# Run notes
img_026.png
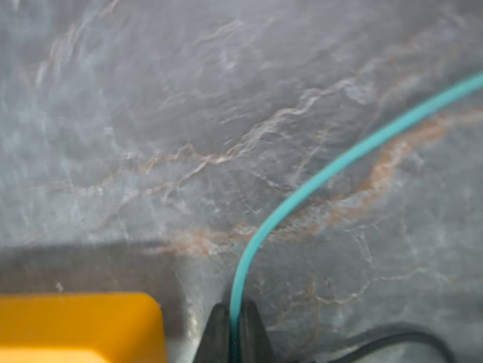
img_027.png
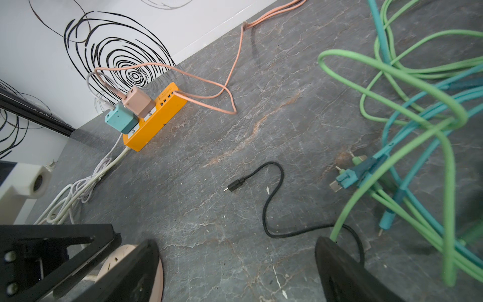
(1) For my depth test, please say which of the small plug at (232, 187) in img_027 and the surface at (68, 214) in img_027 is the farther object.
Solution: The surface at (68, 214) in img_027
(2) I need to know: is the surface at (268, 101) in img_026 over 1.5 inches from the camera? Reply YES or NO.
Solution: YES
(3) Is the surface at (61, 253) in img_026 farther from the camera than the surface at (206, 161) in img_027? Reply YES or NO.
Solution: NO
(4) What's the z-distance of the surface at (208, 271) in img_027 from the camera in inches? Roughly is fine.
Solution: 8 inches
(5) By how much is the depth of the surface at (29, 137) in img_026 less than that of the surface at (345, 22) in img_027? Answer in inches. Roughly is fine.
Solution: 6 inches
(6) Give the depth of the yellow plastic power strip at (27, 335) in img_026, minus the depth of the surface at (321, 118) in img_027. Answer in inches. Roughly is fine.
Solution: -5 inches
